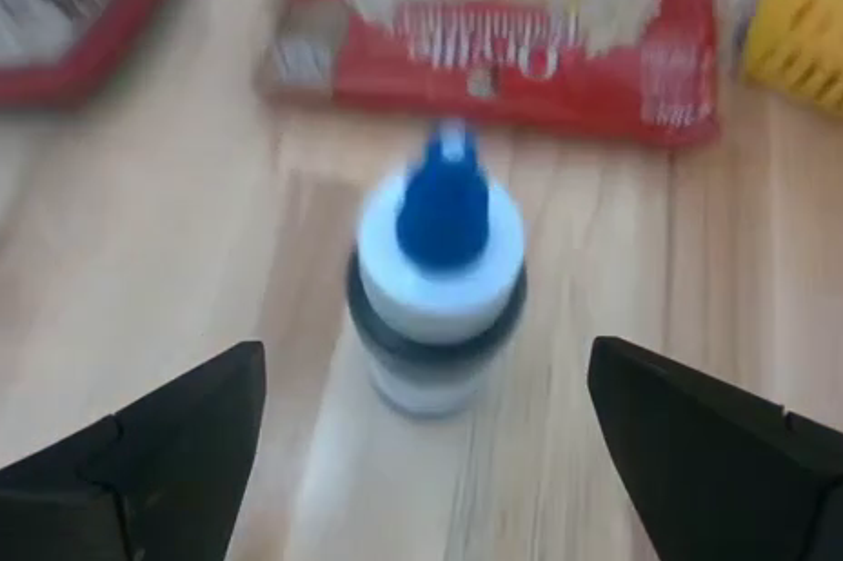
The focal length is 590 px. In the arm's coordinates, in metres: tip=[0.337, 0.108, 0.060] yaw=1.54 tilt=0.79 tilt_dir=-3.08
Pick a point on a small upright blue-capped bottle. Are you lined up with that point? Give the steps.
Small upright blue-capped bottle: at (431, 293)
Spot straight below the gripper: (436, 364)
Error right in the image ~ 0.000 m
Error up in the image ~ 0.005 m
Image right, in the arm's axes = (cos(yaw), sin(yaw)) = (cos(1.54), sin(1.54)) = (0.031, 1.000)
Image up, in the arm's axes = (-sin(yaw), cos(yaw)) = (-1.000, 0.031)
Move = error right * image right + error up * image up = 0.000 * (0.031, 1.000) + 0.005 * (-1.000, 0.031) = (-0.005, 0.000) m
Target = tip + move = (0.337, 0.108) + (-0.005, 0.000) = (0.332, 0.108) m
Length of the move = sqrt((-0.005)**2 + 0.000**2) = 0.005 m
Lined up (within 0.02 m)? 0.005 < 0.02, so yes
